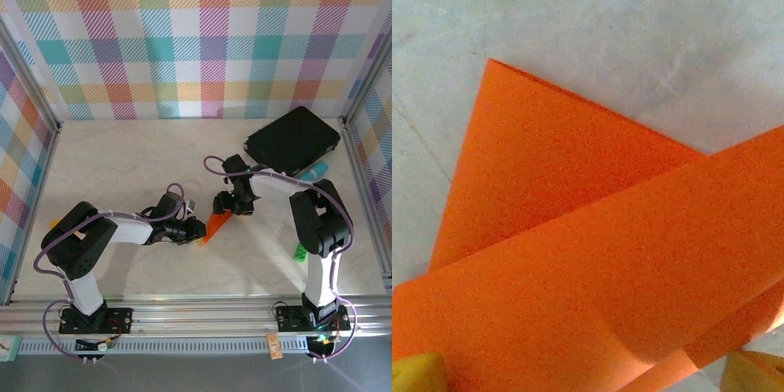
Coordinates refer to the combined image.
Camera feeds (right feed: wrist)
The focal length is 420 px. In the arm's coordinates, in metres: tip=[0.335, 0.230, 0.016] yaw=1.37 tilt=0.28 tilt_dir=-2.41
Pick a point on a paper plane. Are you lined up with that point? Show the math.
Paper plane: at (596, 280)
Spot straight below the gripper: (587, 375)
Gap right in the image ~ 0.005 m
Gap up in the image ~ 0.027 m
Image right, in the arm's axes = (cos(yaw), sin(yaw)) = (cos(1.37), sin(1.37)) = (0.199, 0.980)
Image up, in the arm's axes = (-sin(yaw), cos(yaw)) = (-0.980, 0.199)
Move = gap right * image right + gap up * image up = 0.005 * (0.199, 0.980) + 0.027 * (-0.980, 0.199) = (-0.025, 0.010) m
New position = tip + move = (0.335, 0.230) + (-0.025, 0.010) = (0.310, 0.240) m
Distance to move = sqrt((-0.025)**2 + 0.010**2) = 0.027 m
Lined up (within 0.02 m)? 0.027 >= 0.02, so no
